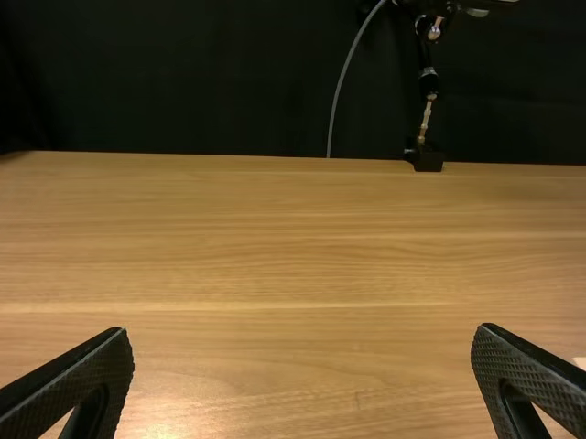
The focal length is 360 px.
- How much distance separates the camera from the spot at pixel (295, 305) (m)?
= 0.311
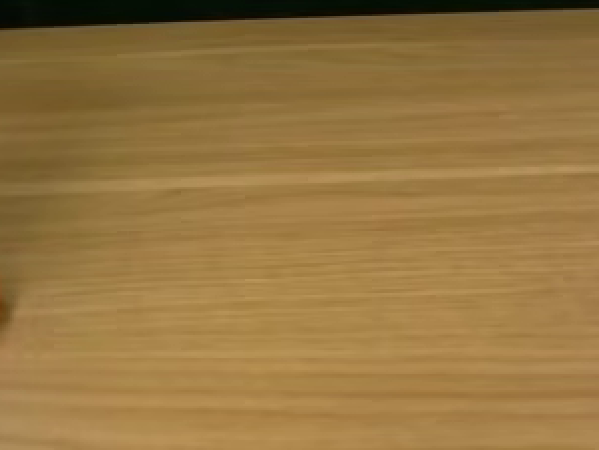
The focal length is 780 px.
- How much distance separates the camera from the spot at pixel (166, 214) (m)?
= 0.391
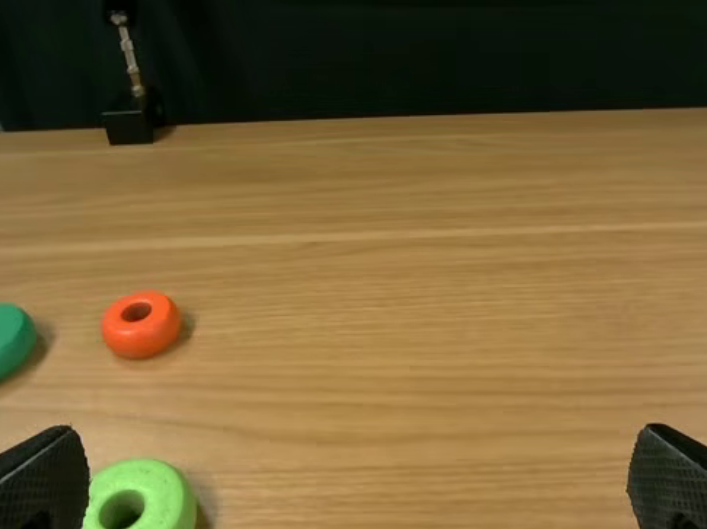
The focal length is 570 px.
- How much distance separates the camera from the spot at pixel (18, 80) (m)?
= 0.675
